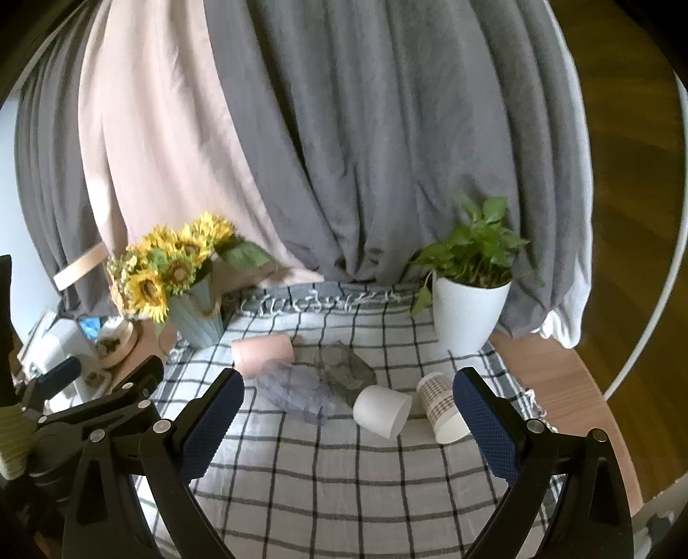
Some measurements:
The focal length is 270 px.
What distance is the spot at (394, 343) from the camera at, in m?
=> About 0.50 metres
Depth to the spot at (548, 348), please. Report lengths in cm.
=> About 43 centimetres
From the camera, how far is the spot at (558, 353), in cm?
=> About 41 centimetres
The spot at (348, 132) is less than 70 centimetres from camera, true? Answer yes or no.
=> Yes
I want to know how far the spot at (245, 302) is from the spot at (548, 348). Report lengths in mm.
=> About 702 millimetres
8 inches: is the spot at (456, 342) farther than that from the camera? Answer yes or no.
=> Yes
